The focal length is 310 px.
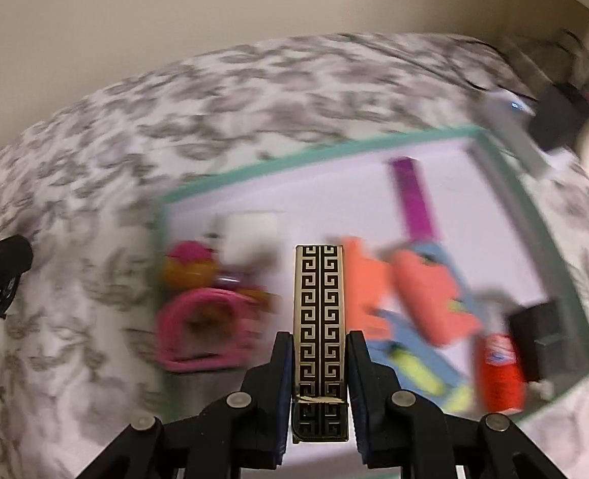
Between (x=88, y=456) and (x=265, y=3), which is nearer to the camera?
(x=88, y=456)

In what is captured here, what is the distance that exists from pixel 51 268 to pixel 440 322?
36.5cm

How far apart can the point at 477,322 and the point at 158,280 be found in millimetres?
238

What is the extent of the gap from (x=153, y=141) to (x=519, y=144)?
39.4cm

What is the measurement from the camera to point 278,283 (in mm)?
220

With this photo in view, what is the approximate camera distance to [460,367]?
174 mm

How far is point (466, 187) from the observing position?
0.790ft

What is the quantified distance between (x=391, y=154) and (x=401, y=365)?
0.571ft

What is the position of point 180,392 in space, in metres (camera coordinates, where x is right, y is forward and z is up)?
(-0.083, 0.192, -0.107)

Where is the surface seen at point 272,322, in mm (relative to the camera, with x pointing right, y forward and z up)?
(-15, 207, -56)

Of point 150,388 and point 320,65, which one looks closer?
point 150,388

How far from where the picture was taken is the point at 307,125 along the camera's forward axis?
11.60 inches

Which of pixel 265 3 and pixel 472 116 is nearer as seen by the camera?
pixel 472 116

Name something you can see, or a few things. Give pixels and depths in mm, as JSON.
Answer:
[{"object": "teal-rimmed tray", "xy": [311, 159], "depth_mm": 247}, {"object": "red bottle", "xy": [499, 368], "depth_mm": 152}, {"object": "black box", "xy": [542, 333], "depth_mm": 139}, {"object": "purple strip", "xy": [414, 200], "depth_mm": 231}, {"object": "flat black-and-gold bar", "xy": [319, 318], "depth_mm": 116}, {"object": "white block", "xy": [247, 231], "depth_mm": 213}]

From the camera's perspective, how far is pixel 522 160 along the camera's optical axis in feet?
0.82

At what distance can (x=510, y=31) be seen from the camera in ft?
1.23

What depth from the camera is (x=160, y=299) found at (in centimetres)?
22.6

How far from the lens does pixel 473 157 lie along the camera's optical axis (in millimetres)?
255
